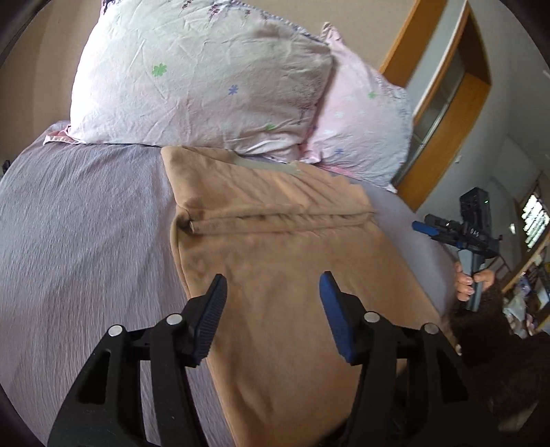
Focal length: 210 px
[request] Check if the point at (x=109, y=315) is closer to camera than the point at (x=286, y=263). (yes/no)
[reply] yes
[request] Where in the image do you see the tan garment, and how far from the camera (in metres)?
[reply] (x=275, y=240), 0.268 meters
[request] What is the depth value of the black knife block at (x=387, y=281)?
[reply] I can't tell, because I don't see any black knife block.
[request] What's the z-distance of the point at (x=306, y=108) from the camera?
[reply] Roughly 0.440 meters from the viewpoint.
